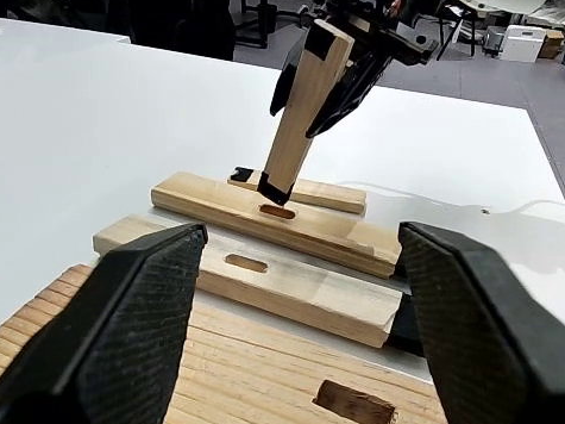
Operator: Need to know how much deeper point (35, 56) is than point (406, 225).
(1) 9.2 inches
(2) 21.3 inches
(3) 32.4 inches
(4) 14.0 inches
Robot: 2
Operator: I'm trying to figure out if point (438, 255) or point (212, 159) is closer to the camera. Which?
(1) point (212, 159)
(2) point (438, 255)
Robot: 2
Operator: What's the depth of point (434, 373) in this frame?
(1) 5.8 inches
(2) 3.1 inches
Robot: 2
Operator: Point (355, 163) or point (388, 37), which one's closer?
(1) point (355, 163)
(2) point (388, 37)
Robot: 2
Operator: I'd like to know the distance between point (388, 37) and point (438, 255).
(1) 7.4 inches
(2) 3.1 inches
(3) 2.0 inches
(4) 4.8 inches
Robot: 1
